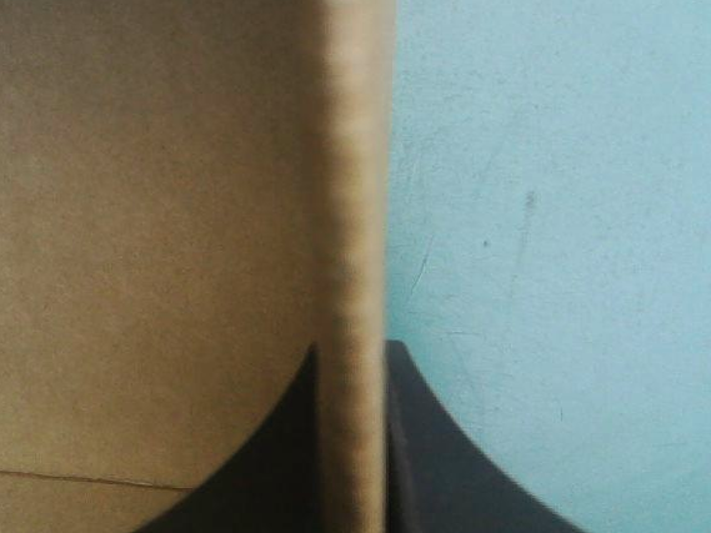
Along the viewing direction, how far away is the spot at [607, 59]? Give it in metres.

0.373

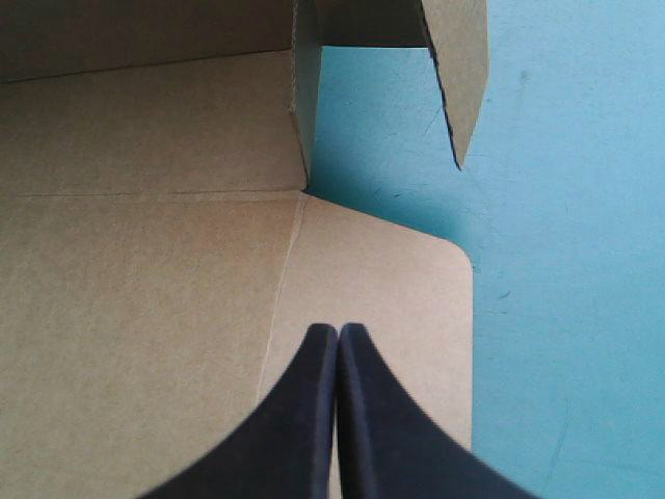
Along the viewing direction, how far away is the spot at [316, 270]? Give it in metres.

0.301

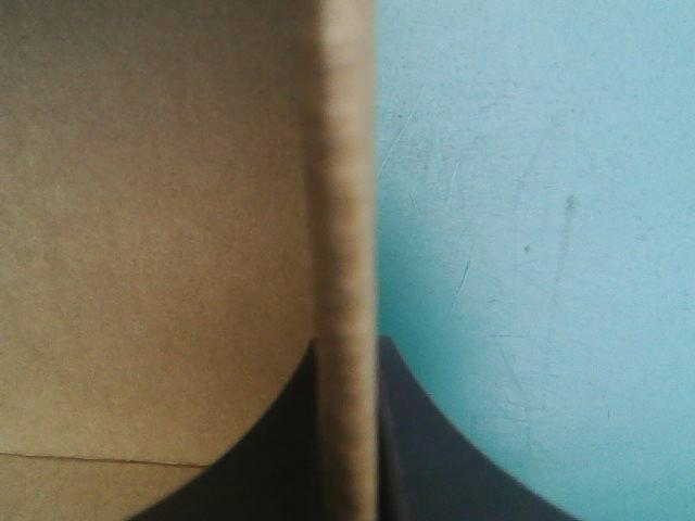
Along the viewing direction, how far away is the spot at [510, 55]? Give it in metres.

0.344

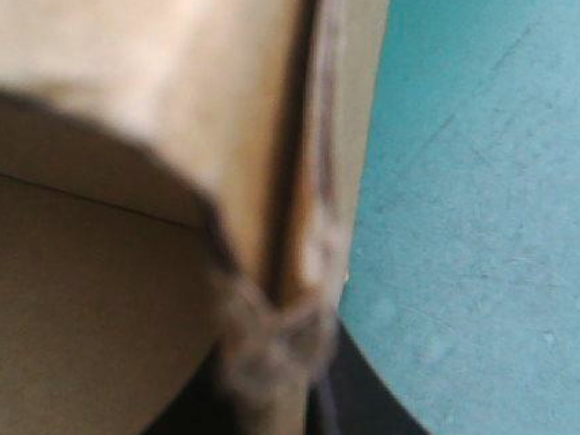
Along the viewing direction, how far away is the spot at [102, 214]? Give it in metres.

0.237

